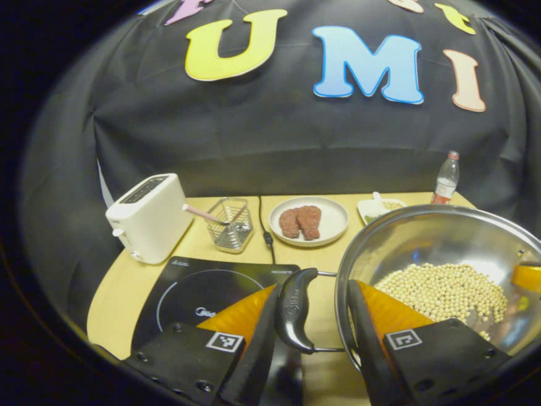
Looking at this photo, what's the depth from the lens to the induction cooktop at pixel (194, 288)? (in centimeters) 32.6cm
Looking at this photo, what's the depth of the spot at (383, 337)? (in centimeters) 5.9cm
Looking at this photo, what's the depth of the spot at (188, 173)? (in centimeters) 68.8cm
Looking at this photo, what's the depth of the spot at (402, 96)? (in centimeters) 43.2cm
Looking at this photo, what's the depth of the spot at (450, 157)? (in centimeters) 36.4cm
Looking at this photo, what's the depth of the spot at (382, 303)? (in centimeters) 9.3cm
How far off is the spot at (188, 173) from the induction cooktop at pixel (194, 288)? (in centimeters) 49.7cm
